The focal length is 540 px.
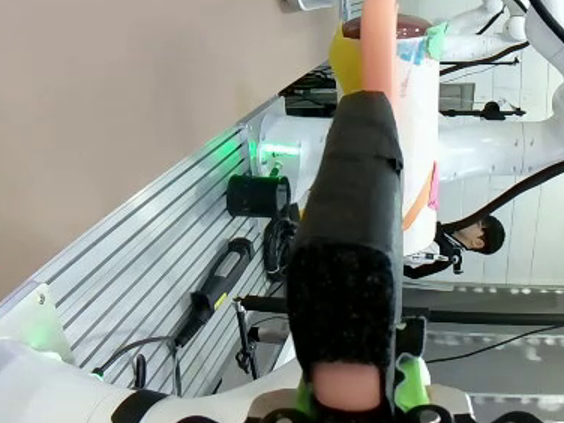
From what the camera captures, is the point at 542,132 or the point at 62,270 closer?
the point at 62,270

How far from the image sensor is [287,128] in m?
1.134

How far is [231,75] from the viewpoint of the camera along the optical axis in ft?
2.101

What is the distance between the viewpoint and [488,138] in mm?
860

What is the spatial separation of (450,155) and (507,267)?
12.512ft

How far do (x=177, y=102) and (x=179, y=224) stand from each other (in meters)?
0.343

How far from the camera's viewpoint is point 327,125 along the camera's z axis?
1114 mm

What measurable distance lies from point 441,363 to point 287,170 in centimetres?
295.6

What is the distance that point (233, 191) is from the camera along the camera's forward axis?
39.71 inches

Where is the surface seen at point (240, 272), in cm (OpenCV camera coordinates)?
(-7.7, 11.3, 100.6)

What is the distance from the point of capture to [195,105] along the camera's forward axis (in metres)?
0.559

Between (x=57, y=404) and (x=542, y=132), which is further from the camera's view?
(x=542, y=132)

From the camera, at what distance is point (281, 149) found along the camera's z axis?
1.110 meters

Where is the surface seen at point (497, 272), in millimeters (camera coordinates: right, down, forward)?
(1803, 528, 4328)

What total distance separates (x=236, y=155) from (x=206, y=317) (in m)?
0.322

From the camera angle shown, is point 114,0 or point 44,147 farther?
point 114,0

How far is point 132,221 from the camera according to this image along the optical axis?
71.1 cm

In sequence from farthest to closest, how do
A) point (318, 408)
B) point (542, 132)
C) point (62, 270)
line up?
point (542, 132)
point (62, 270)
point (318, 408)

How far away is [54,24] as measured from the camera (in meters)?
0.343

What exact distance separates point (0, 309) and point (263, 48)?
48.1 centimetres

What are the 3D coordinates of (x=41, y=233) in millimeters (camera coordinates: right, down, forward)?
(-166, 16, 351)

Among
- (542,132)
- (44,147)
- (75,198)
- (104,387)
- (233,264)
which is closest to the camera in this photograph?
(44,147)

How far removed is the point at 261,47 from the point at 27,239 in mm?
480
